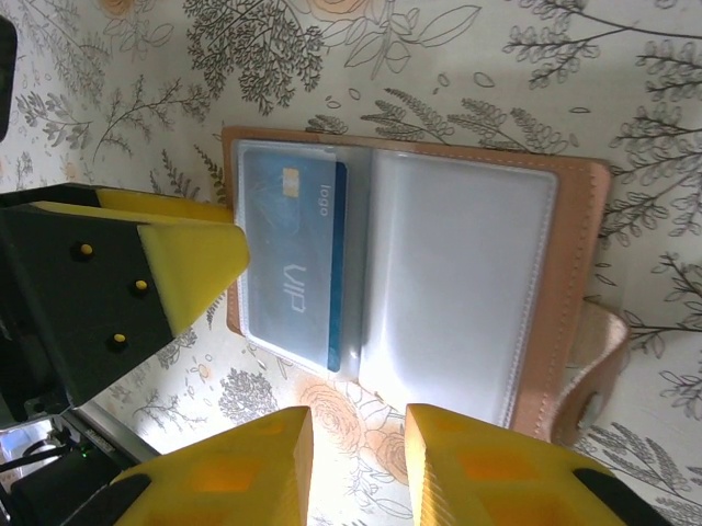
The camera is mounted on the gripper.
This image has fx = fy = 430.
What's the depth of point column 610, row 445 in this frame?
13.5 centimeters.
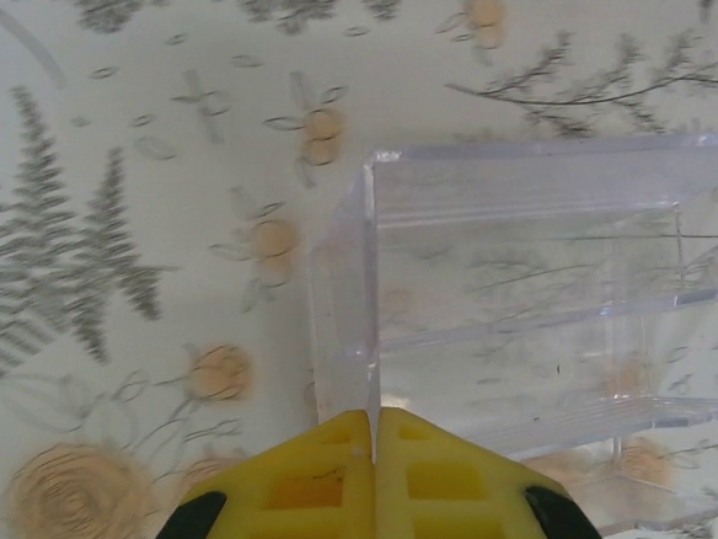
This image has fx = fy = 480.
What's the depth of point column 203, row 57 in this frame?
13.4 centimeters.
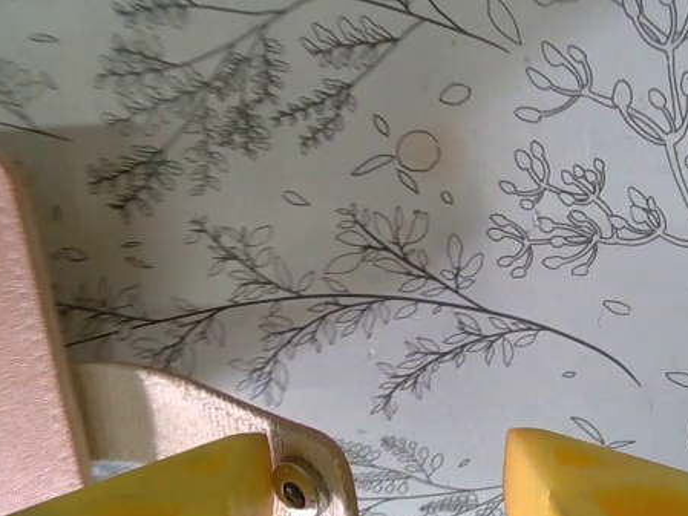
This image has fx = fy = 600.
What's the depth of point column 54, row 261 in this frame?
13.5 centimeters.
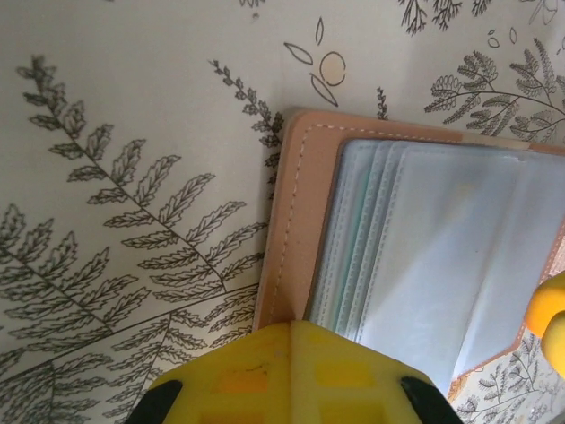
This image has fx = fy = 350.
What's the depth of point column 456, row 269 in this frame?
12.2 centimeters.
